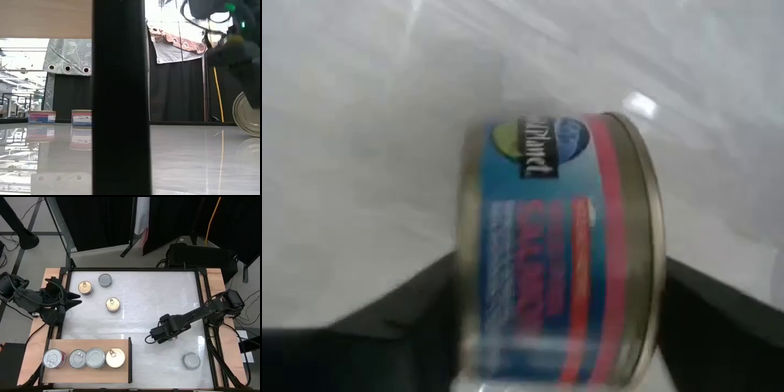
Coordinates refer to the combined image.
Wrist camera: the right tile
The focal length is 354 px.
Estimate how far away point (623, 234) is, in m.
0.079
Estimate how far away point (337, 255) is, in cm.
14.8
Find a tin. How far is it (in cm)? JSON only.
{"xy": [558, 250], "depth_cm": 7.7}
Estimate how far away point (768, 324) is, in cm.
6.2
